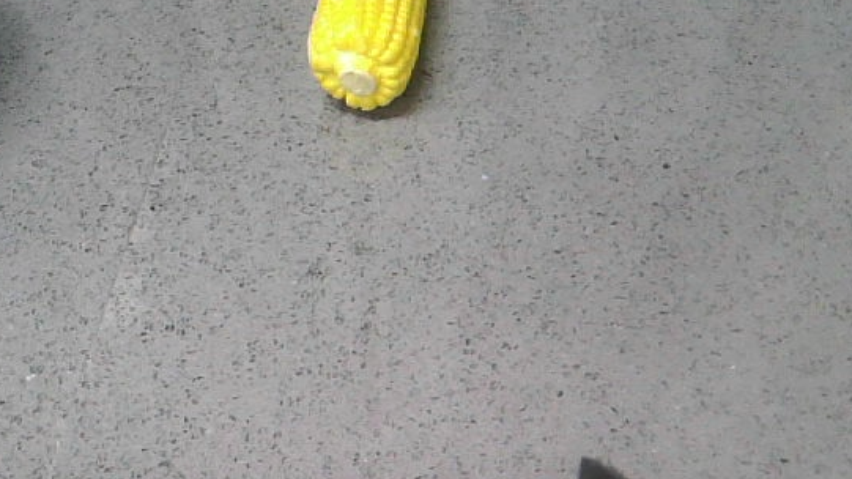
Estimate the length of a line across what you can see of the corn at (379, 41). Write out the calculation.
True span ≈ 5.1 cm
Edge pixels: (309, 37), (419, 44)
Apparent span = sqrt((419 - 309)^2 + (44 - 37)^2) = 110 px
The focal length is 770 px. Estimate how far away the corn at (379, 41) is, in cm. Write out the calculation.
Depth = focal length * true span / apparent span = 770 * 5.1 / 110 = 35.7 cm
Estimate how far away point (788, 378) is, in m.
0.299
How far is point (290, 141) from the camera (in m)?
0.374
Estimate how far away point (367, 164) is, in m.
0.365
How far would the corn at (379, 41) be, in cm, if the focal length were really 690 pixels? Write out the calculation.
Depth = focal length * true span / apparent span = 690 * 5.1 / 110 = 32.0 cm
